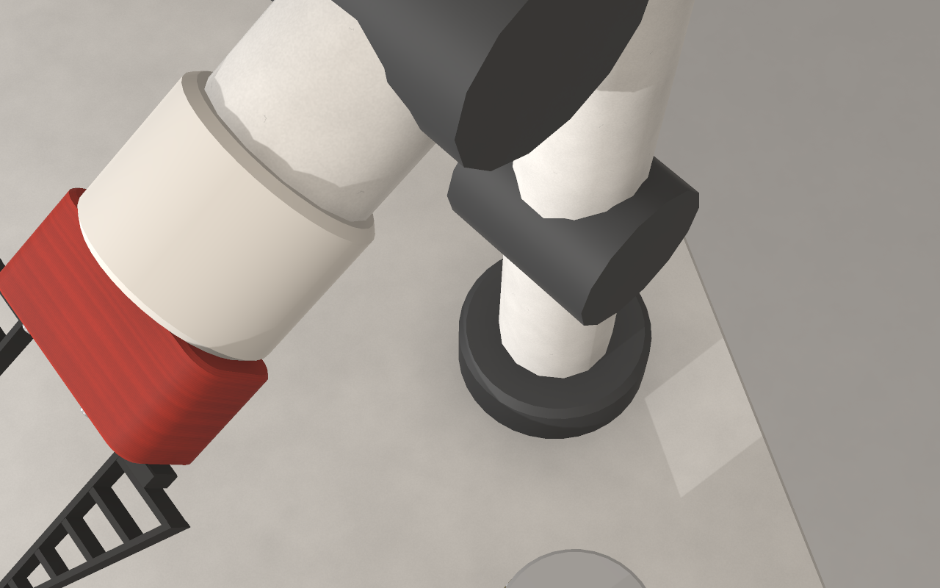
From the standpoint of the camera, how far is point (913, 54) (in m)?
2.113

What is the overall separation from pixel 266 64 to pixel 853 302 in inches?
63.24

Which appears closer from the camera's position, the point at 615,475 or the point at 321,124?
the point at 321,124

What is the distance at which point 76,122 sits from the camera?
0.926 m

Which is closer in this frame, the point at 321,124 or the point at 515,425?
the point at 321,124

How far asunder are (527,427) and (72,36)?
382 mm

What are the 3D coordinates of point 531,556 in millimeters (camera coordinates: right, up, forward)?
(32, -136, 804)

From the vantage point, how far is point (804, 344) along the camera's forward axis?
1.904 meters

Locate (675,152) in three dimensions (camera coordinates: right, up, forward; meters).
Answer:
(0.270, 0.185, 2.033)

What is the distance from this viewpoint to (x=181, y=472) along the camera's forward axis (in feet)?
2.699

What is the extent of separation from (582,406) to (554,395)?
1.6 centimetres

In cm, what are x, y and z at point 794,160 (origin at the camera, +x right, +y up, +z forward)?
(42.4, 17.4, 203.0)

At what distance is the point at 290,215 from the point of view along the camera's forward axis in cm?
41.9

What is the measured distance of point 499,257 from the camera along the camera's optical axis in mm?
887

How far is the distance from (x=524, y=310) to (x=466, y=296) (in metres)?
0.083

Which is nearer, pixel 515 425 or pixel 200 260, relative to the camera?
pixel 200 260

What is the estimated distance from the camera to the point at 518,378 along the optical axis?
81.3cm

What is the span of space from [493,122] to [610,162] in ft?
0.745

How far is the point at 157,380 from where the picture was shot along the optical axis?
17.12 inches

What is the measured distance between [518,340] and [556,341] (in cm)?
2.5

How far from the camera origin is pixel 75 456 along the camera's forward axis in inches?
32.53
